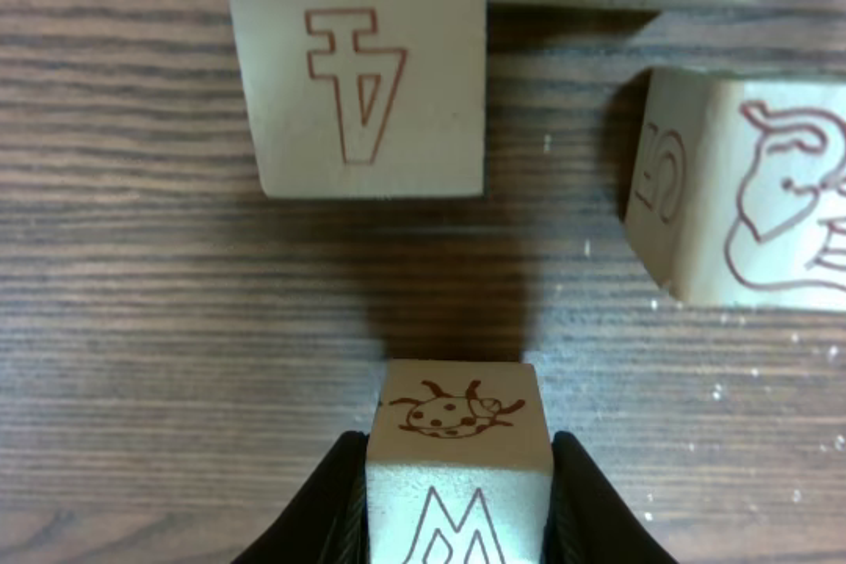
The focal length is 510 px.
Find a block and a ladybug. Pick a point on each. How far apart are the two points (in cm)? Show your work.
Block: pixel (459, 448), depth: about 8.4 cm
Ladybug: pixel (445, 417), depth: about 9.1 cm
Offset across the image: about 0.4 cm
Depth offset = 9.1 - 8.4 = 0.7 cm
Straight-line distance = sqrt(offset across the image^2 + depth offset^2) = sqrt(0.4^2 + 0.7^2) = 0.8 cm
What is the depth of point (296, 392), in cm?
12.2
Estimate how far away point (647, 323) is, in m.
0.109
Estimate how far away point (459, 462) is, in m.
0.081
